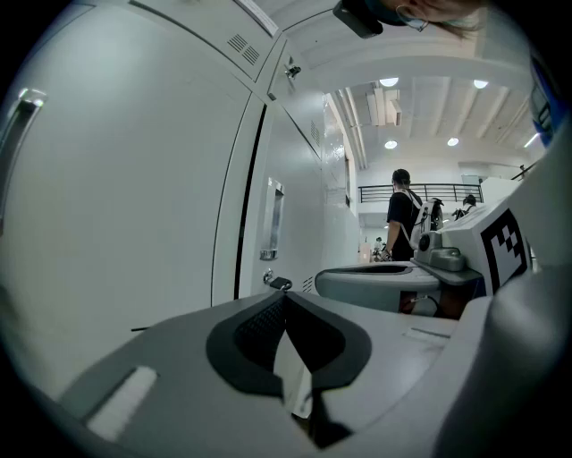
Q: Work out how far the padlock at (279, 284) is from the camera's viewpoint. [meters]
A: Somewhere near 0.189 m.
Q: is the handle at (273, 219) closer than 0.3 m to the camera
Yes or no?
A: Yes
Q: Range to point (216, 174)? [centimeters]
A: Its depth is about 13.3 cm.
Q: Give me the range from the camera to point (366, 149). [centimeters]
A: Point (366, 149) sits about 503.3 cm away.
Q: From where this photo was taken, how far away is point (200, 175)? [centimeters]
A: Its depth is about 11.8 cm.
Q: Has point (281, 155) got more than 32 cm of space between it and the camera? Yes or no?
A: No
